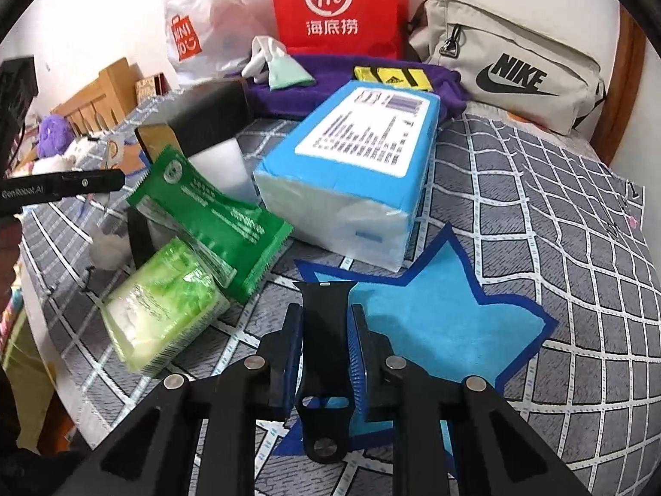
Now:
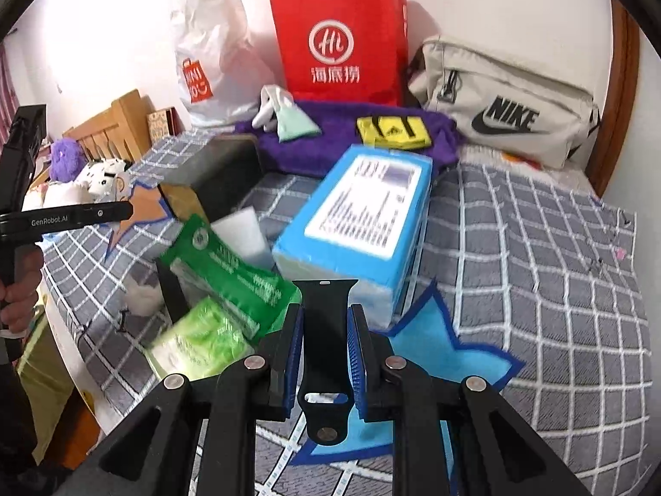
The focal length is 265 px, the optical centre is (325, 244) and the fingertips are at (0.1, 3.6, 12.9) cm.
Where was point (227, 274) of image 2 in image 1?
[200, 209]
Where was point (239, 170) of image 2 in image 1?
[225, 115]
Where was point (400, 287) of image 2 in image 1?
[413, 221]
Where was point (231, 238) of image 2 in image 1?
[208, 170]
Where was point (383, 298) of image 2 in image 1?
[394, 228]
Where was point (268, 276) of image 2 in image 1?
[249, 209]
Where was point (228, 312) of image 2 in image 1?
[199, 255]
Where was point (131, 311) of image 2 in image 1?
[96, 265]
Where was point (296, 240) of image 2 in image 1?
[285, 159]
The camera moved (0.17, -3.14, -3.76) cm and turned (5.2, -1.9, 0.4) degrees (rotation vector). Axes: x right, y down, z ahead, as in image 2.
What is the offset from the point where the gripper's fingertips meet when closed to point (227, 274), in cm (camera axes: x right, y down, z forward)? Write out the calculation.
Match in image 1: (200, 209)
Lens distortion: too large to triangulate
Depth ≈ 19.7 cm
Right of the camera ≈ -7.6 cm
Down from the camera ≈ 2.4 cm
Offset = (right, down, depth) − fingertips = (-7.6, 2.4, 19.7) − (0.1, 3.6, 12.9) = (-7.7, -1.2, 6.8) cm
Would the fingertips close on that exact spot? no
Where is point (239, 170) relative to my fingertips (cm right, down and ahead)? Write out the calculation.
Match in image 1: (225, 115)
Lens distortion: too large to triangulate
Depth ≈ 30.3 cm
Right of the camera ≈ -10.4 cm
Down from the camera ≈ -9.0 cm
Offset = (right, down, depth) − fingertips = (-10.4, -9.0, 30.3) − (0.1, 3.6, 12.9) = (-10.5, -12.6, 17.4) cm
Would the fingertips close on that exact spot? no
